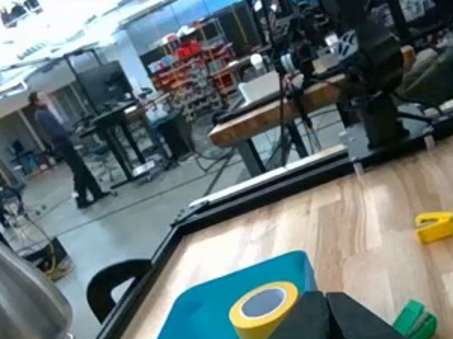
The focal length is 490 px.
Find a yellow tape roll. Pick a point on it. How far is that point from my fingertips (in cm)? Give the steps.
Where the fingertips would meet: pixel (330, 324), depth: about 11.0 cm
Yellow tape roll: pixel (258, 311), depth: about 40.5 cm
Ahead = object depth - fingertip depth = 40.5 - 11.0 = 29.5 cm
Right of the fingertips: about -3.1 cm
Down from the fingertips: about 4.0 cm
Distance = sqrt(ahead^2 + right^2 + down^2) = sqrt(29.5^2 + (-3.1)^2 + 4.0^2) = 29.9 cm
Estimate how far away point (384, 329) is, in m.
0.084
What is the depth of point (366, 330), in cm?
8.5
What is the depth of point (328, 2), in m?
0.663
